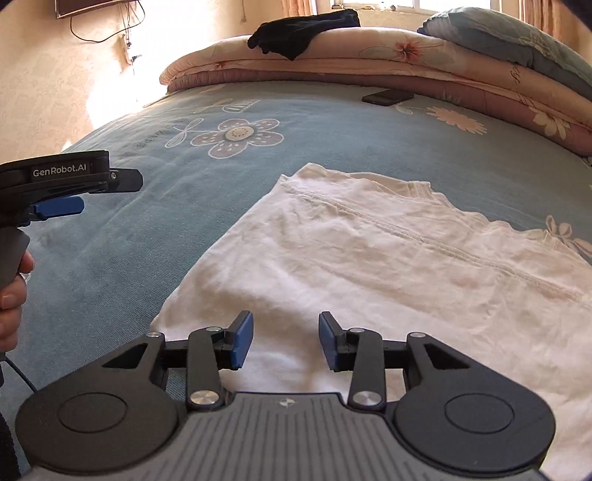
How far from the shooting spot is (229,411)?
5.2 centimetres

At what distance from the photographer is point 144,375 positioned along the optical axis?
2.42 inches

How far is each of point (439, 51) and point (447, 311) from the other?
743 mm

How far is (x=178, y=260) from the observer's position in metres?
0.242

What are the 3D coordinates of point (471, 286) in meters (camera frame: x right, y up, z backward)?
(0.153, -0.026, -0.191)

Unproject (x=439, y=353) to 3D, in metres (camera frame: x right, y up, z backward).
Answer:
(0.049, -0.032, -0.076)

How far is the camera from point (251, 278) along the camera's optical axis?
0.675ft

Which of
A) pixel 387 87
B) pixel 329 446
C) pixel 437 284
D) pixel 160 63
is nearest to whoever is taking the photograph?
pixel 329 446

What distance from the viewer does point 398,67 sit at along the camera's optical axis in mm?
604

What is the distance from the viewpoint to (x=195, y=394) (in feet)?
0.189

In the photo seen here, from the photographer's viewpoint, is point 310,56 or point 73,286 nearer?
point 73,286

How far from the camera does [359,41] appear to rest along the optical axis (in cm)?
60.0

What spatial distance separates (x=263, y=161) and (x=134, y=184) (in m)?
0.205

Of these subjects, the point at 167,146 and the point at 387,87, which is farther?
the point at 387,87

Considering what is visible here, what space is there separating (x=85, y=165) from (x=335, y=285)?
18.7cm

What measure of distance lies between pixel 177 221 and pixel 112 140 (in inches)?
20.72

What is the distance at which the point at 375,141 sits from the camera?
38.5cm

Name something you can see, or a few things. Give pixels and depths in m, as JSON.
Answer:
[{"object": "folded quilts", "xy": [333, 55], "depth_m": 0.664}, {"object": "black cloth", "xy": [296, 31], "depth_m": 0.612}, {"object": "printed flower", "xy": [238, 134], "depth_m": 0.446}, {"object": "white garment", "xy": [370, 259], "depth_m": 0.217}]
